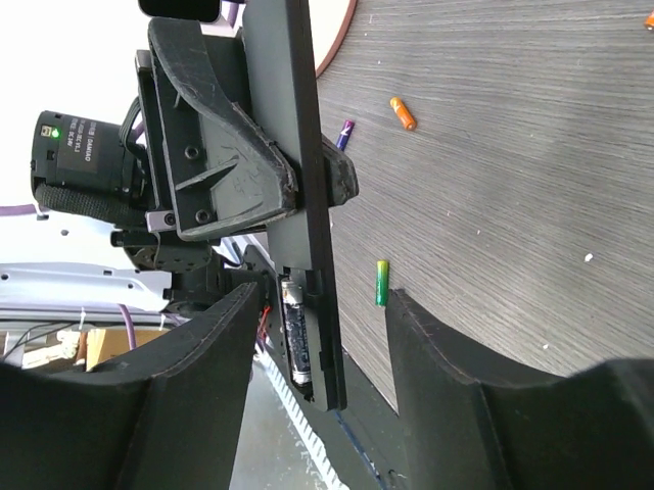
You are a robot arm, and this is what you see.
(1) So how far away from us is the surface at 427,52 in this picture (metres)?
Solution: 0.376 m
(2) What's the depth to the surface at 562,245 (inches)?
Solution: 10.0 in
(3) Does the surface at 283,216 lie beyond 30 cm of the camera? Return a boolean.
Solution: false
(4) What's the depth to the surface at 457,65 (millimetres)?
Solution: 345 mm
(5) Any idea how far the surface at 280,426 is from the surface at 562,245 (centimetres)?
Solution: 38.9 cm
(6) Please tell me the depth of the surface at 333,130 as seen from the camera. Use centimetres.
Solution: 48.9 cm
